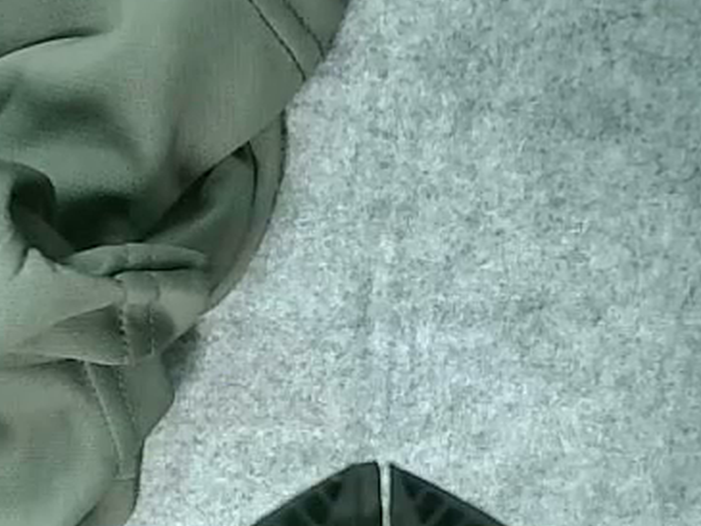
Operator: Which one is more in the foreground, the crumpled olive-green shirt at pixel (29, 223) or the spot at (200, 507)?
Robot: The crumpled olive-green shirt at pixel (29, 223)
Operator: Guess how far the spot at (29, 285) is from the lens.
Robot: 0.159 m
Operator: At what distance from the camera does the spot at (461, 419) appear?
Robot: 0.216 m
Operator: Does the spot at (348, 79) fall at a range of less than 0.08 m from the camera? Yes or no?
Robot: No
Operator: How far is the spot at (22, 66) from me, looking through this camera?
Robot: 0.185 m
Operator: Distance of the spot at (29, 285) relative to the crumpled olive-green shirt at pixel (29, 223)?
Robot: 0.012 m
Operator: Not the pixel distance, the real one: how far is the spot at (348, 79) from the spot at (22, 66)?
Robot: 0.066 m
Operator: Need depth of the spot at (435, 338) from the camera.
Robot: 0.210 m
